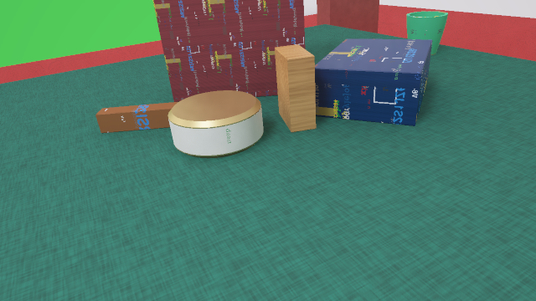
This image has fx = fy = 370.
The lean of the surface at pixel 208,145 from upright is 0 deg.
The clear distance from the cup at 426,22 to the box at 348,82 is 4.6 inches.
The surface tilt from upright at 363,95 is 0 deg.
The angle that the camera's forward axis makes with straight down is 62 deg.
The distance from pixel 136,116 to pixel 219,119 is 4.8 inches.
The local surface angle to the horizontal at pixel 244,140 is 90 deg.
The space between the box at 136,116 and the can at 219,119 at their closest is 0.6 inches.
